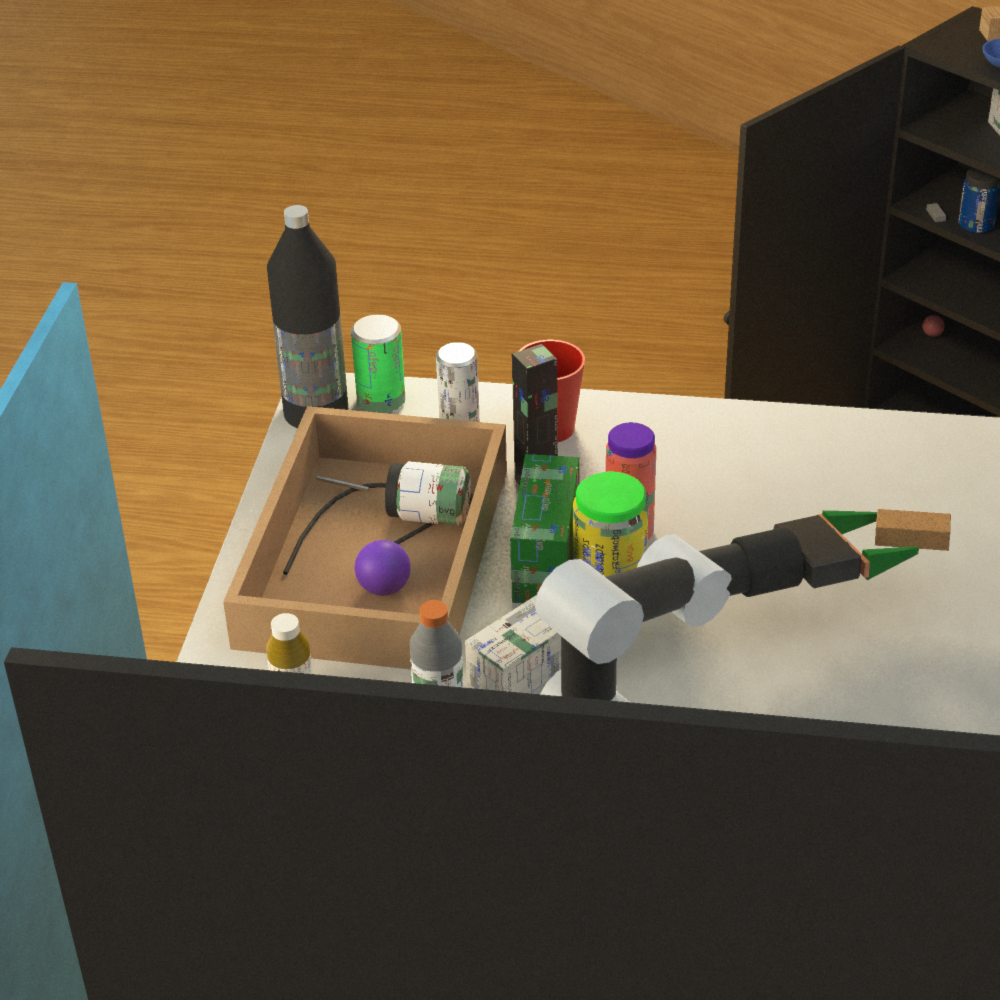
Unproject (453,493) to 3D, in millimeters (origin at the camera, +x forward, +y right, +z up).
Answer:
(2424, -57, 8)

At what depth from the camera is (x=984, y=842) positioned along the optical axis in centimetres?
175.7

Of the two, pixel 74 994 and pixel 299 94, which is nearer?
pixel 74 994

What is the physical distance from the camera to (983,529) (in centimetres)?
245.6

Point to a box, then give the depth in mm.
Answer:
(534, 405), 2443 mm

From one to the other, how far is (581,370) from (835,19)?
7.756ft

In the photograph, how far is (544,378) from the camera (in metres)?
2.426

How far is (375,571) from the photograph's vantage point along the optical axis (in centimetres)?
233.9

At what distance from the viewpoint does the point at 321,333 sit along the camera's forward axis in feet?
8.375

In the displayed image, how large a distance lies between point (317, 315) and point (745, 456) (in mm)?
582

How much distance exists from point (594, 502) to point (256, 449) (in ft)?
6.393

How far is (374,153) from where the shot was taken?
5082mm

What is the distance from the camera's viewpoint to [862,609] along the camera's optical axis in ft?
7.702

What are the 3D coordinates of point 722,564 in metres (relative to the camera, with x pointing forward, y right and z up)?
(2.231, 0.250, -0.072)

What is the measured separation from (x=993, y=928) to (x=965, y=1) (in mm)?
2956

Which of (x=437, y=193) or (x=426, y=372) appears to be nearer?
(x=426, y=372)

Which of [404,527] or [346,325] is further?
[346,325]

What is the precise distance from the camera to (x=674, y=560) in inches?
86.61
